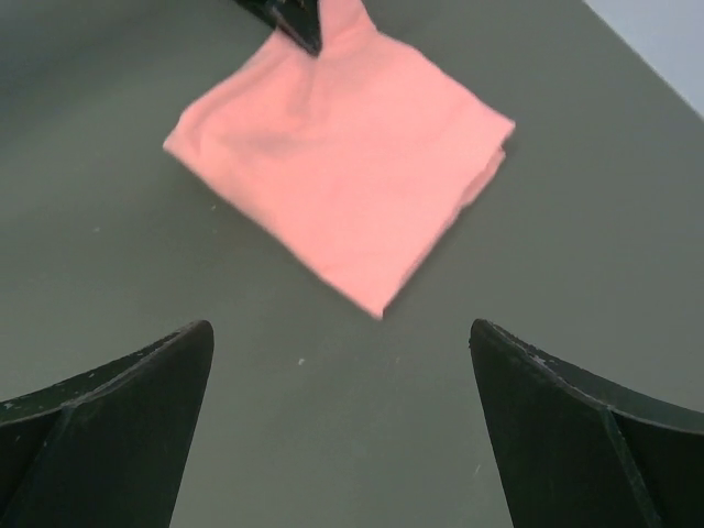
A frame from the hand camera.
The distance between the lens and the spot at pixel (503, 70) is 45.3 centimetres.
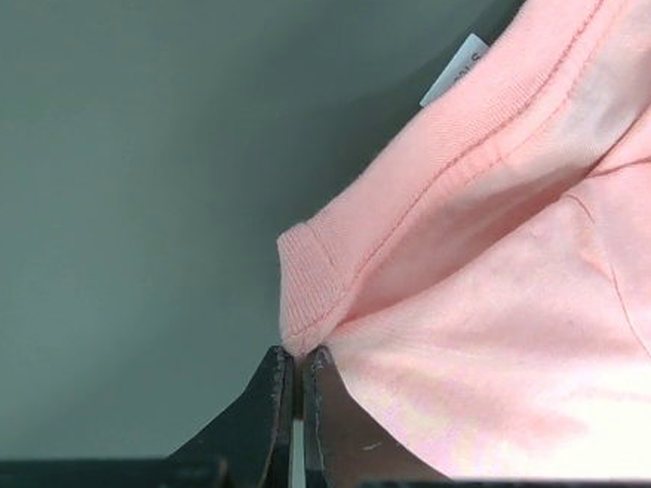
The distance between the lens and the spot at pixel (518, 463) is 18.2 centimetres.
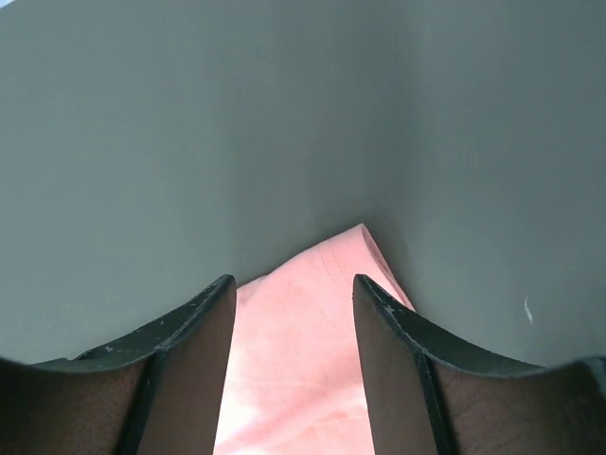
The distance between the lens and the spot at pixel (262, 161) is 21.1 centimetres.
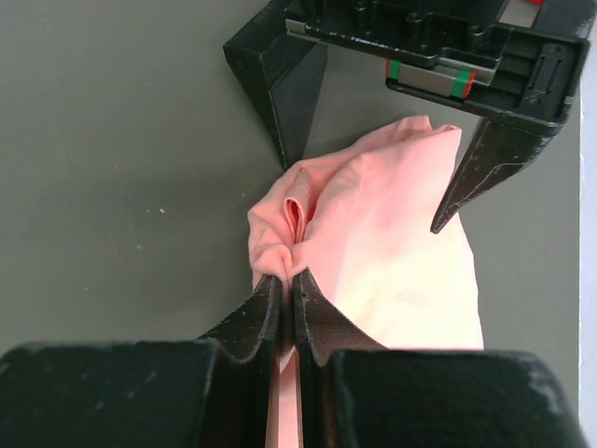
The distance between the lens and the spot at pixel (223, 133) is 20.3 centimetres.
